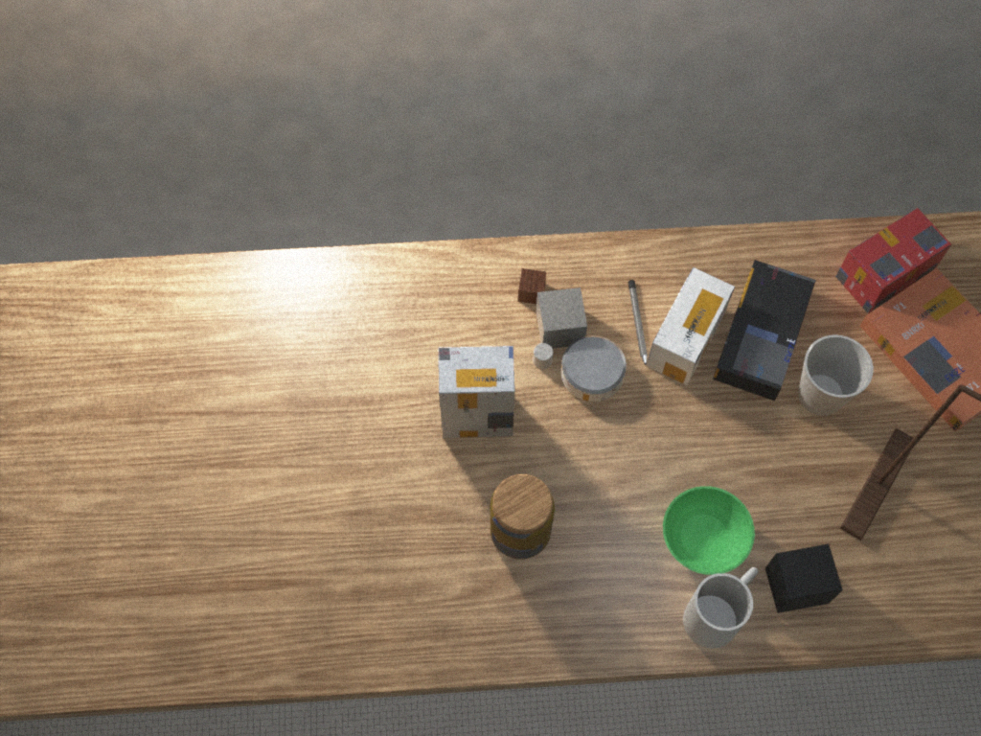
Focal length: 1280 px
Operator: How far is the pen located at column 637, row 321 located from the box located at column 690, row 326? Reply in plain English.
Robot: I get 0.10 metres.
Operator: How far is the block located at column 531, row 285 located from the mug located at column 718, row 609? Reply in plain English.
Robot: I get 0.49 metres.
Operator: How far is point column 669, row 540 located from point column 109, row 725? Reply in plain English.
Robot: I get 1.14 metres.
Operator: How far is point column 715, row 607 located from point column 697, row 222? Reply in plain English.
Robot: I get 0.92 metres.
